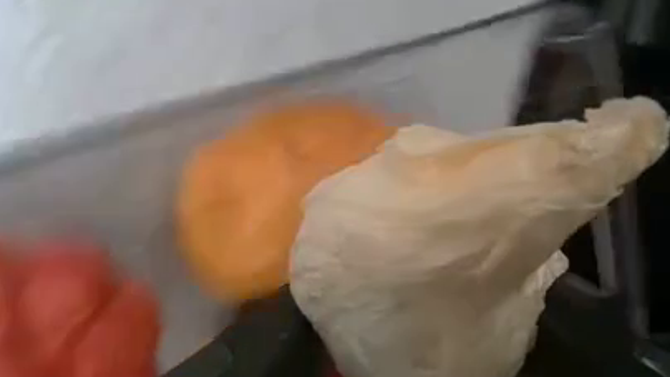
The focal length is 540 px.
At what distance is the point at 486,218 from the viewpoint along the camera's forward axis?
0.072 m

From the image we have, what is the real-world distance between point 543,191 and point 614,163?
11 millimetres

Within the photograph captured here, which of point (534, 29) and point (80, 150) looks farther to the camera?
point (534, 29)

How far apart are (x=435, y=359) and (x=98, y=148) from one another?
162mm

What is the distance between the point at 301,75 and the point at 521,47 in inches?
7.00

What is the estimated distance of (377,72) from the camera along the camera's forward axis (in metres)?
0.280

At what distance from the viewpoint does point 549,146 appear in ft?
0.240

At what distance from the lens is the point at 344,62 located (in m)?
0.266

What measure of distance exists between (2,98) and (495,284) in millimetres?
176

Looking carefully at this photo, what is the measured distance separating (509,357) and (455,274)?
19mm

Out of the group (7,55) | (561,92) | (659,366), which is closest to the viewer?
(659,366)

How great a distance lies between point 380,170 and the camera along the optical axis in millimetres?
84

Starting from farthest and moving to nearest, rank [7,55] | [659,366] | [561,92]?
[561,92], [7,55], [659,366]

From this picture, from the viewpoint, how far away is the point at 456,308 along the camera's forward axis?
0.252 ft

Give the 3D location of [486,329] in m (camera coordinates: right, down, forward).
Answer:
(0.023, 0.021, 0.079)

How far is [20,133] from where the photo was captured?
187mm

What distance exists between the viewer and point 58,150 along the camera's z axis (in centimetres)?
19.3

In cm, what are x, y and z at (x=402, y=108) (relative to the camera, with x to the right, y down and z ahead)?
(3.7, -4.3, 29.0)

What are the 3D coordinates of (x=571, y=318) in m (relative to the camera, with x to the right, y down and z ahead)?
(0.036, 0.020, 0.079)

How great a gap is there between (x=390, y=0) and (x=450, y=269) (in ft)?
0.778

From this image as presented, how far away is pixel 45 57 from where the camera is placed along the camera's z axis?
190 mm

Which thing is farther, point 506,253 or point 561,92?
point 561,92
